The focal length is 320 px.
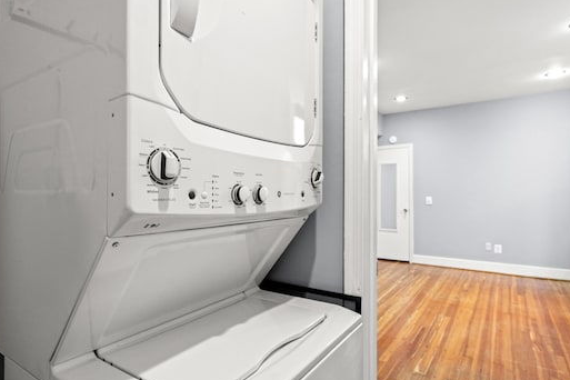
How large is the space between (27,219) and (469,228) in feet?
18.3

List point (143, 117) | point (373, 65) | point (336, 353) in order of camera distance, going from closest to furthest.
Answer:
point (143, 117) → point (336, 353) → point (373, 65)

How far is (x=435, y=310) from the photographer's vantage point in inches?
133

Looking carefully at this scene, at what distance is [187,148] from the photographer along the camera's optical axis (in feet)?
2.01

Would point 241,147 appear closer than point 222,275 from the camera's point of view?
Yes

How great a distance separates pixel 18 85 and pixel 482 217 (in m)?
5.62

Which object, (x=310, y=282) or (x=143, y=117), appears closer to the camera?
(x=143, y=117)

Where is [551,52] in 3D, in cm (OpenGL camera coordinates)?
(273, 140, -329)

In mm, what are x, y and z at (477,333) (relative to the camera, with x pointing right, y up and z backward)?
(1731, -1297, -2844)

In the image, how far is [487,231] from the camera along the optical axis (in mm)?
4907

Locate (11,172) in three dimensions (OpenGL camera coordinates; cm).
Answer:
(-68, 4, -81)

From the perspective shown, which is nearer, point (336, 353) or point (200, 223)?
point (200, 223)

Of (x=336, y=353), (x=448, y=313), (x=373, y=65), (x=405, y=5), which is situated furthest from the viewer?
(x=448, y=313)

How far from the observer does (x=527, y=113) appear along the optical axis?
4656 millimetres

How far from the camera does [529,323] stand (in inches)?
120

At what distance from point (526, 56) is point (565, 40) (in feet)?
1.14

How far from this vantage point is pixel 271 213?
88cm

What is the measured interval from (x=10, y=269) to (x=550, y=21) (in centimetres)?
385

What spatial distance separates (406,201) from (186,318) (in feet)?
17.2

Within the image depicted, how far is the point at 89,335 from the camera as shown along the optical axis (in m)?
0.72

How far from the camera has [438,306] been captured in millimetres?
3523

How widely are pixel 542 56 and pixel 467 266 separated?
312 cm

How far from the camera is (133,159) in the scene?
532 mm
